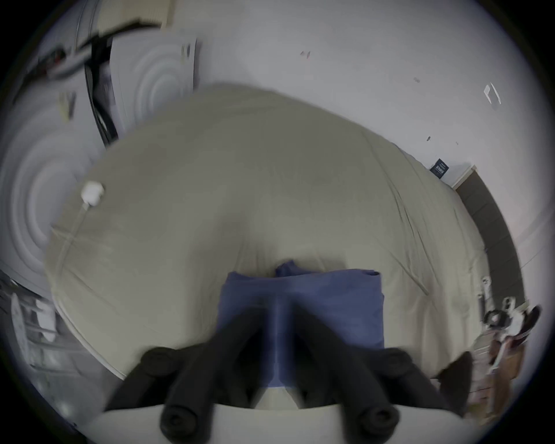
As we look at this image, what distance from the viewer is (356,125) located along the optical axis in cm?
84.0

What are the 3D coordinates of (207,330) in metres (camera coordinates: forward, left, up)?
(0.188, 0.101, -0.155)

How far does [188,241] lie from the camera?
0.879ft

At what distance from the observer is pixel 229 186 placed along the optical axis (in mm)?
365

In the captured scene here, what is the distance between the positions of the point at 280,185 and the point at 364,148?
1.948 ft

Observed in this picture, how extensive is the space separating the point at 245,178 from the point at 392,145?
1.047m

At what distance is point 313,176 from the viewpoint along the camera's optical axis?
446 millimetres

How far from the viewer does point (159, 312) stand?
0.184 meters

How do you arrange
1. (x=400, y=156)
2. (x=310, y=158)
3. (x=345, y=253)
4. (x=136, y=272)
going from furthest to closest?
(x=400, y=156), (x=310, y=158), (x=345, y=253), (x=136, y=272)

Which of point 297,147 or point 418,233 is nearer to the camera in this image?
point 418,233

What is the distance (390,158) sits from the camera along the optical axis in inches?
27.76

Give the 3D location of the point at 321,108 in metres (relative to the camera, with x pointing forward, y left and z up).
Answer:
(0.829, -0.270, 0.699)

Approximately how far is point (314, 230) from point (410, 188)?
57.0 centimetres

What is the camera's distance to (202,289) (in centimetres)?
22.5

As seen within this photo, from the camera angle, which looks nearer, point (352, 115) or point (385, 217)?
point (385, 217)

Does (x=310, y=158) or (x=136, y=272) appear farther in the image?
(x=310, y=158)

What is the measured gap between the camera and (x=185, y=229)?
0.922ft

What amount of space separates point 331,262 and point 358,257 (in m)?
0.066

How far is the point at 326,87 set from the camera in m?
0.718

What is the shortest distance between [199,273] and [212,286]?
32 mm

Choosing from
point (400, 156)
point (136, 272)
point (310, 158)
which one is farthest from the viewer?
point (400, 156)

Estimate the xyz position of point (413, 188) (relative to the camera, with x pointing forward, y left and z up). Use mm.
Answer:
(557, -603, 152)

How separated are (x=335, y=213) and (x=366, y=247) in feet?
0.349
